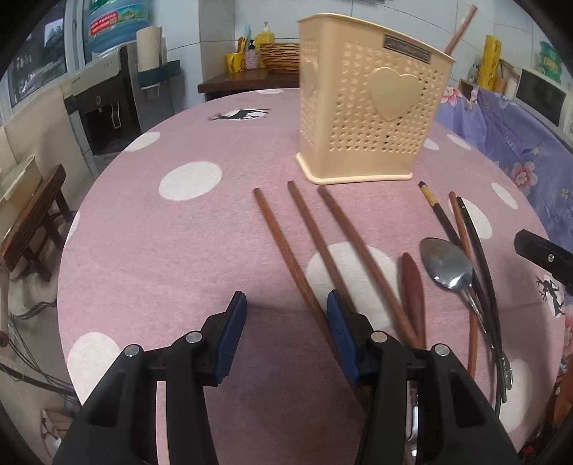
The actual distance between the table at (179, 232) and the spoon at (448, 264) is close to 21.2 centimetres.
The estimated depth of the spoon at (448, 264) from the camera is 13.4 centimetres.
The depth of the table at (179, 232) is 16.1 centimetres.
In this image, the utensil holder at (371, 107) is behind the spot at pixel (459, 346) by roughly 4.3 centimetres.
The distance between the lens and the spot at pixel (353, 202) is 18.9 centimetres.
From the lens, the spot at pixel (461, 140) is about 37.7 centimetres away.
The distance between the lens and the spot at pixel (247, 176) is 20.9 centimetres.
